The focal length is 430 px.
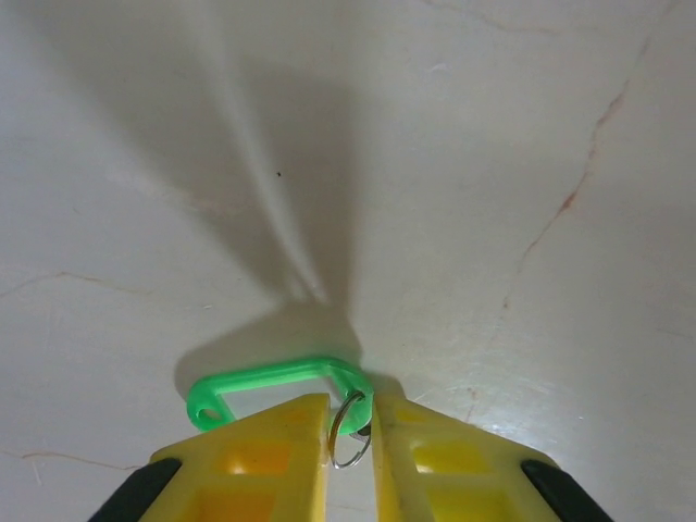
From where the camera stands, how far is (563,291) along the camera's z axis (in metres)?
0.08

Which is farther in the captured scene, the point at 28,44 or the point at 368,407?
the point at 368,407

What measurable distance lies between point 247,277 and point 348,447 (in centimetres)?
5.5

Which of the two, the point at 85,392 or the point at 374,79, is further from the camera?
the point at 85,392

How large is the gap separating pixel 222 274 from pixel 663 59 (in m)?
0.08

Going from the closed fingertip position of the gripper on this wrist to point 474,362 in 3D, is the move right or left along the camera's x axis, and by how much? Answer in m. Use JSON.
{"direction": "right", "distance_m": 0.027}

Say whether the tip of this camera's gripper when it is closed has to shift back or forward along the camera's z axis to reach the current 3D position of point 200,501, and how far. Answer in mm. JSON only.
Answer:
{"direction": "back", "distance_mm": 35}

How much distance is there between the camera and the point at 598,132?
6.9 centimetres

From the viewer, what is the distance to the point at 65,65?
7.1 cm

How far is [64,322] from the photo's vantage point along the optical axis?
3.90 inches

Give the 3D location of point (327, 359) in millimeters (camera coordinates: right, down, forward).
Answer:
(-4, 22, 97)

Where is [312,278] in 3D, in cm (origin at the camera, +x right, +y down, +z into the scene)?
(-0.7, 0.4, 8.7)

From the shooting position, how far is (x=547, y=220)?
7.7 centimetres

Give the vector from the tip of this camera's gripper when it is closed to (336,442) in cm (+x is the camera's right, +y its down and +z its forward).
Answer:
(-0.4, 1.4, 1.7)

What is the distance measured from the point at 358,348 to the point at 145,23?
7.2 centimetres

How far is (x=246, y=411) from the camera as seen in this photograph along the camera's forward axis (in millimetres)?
109

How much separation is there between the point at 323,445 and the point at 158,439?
0.06 metres

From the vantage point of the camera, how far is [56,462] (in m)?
0.13

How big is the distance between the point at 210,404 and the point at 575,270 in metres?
0.09

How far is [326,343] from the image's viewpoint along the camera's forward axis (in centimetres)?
9.5

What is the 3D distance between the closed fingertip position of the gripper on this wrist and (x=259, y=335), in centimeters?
2.7

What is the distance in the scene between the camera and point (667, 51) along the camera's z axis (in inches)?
2.46

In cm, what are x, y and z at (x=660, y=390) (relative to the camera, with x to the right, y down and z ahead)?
(7.0, 2.9, 9.4)

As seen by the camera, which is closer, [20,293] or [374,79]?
[374,79]

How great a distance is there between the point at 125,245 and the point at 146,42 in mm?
39
